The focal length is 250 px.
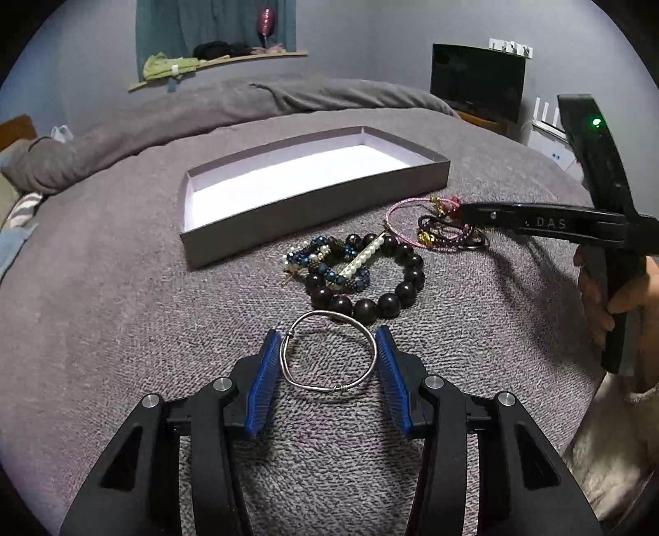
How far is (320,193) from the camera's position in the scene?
0.666ft

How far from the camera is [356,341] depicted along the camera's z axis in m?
0.136

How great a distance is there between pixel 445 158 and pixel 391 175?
0.326 ft

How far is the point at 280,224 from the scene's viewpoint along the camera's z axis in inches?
8.07

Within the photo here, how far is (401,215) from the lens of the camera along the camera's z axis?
0.757ft

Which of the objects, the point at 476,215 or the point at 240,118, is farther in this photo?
the point at 240,118

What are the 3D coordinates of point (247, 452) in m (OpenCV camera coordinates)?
(-0.038, 0.084, 0.092)

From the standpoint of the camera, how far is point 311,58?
1779 millimetres

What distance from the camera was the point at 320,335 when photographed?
14.0 centimetres

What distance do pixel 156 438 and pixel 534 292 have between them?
246mm

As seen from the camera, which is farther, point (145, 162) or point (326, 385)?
point (145, 162)

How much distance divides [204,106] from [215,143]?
10.17 inches

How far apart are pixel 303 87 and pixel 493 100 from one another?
1208 mm

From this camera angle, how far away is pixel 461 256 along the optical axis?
0.183m

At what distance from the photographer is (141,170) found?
424 mm

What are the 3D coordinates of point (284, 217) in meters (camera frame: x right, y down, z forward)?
(-0.037, -0.045, 0.202)

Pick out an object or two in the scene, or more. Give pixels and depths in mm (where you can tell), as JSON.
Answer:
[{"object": "thin silver bangle", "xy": [325, 314]}, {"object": "folded duvet", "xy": [288, 99], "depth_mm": 654}, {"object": "shallow grey tray", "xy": [313, 210], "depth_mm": 211}, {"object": "dark screen", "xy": [478, 78], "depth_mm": 1021}, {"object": "black bead bracelet", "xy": [387, 303]}]

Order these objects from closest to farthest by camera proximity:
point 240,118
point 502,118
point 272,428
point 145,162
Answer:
point 272,428
point 145,162
point 240,118
point 502,118
